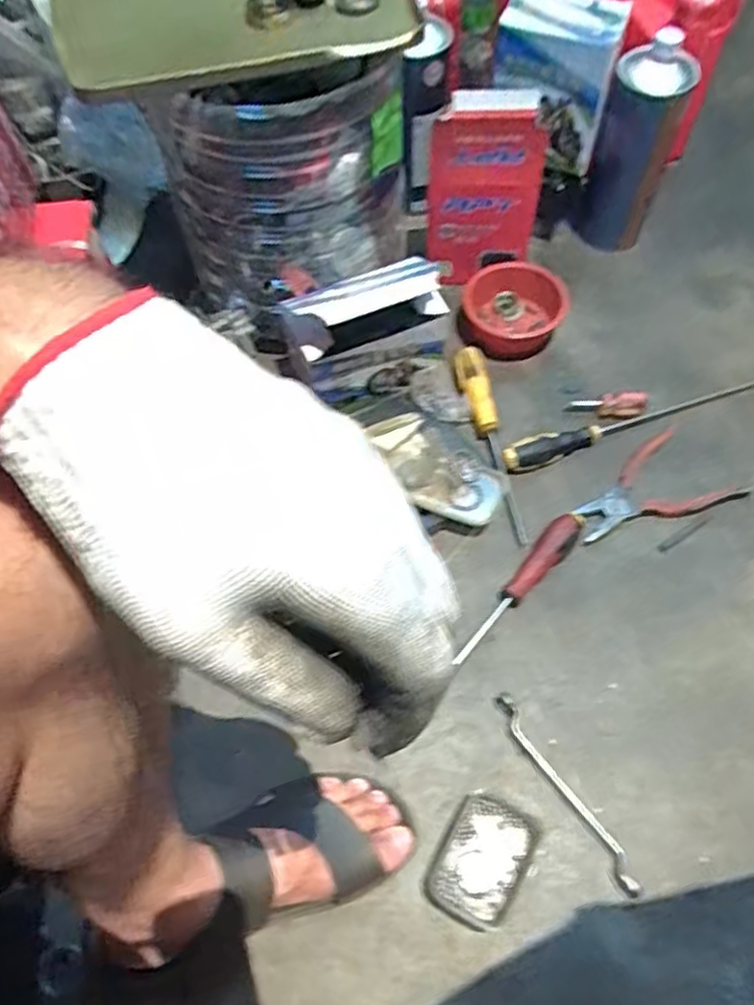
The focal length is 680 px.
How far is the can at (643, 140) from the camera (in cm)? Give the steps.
Edges: (674, 28), (589, 246)
Physical size parallel to the image plane ≈ 27.4 cm
Size in the image = √((674 − 589)² + (246 − 28)²) = 234 px
Depth = focal length × physical size ÷ size in the image = 680 × 27.4 ÷ 234 = 79.6 cm
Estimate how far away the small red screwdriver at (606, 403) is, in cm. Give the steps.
Edges: (563, 410), (648, 396)
Physical size parallel to the image plane ≈ 9.5 cm
Size in the image = √((648 − 563)² + (410 − 396)²) = 86 px
Depth = focal length × physical size ÷ size in the image = 680 × 9.5 ÷ 86 = 75.1 cm
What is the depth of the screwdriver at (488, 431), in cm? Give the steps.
Edges: (469, 346), (517, 546)
Physical size parallel to the image plane ≈ 22.2 cm
Size in the image = √((517 − 469)² + (546 − 346)²) = 206 px
Depth = focal length × physical size ÷ size in the image = 680 × 22.2 ÷ 206 = 73.3 cm
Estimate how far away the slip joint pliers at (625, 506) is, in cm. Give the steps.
Edges: (582, 546), (736, 487)
Physical size parallel to the image plane ≈ 17.6 cm
Size in the image = √((736 − 582)² + (546 − 487)²) = 165 px
Depth = focal length × physical size ÷ size in the image = 680 × 17.6 ÷ 165 = 72.5 cm
